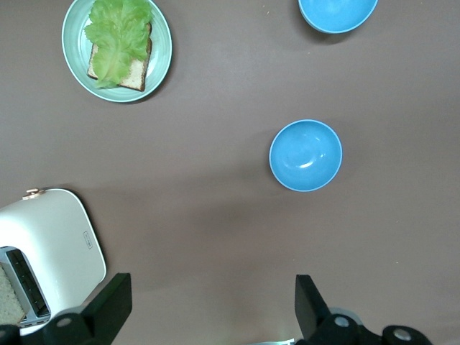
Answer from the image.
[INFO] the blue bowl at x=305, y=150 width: 5.4 in
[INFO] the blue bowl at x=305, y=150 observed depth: 21.6 in
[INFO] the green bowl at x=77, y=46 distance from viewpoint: 20.1 in
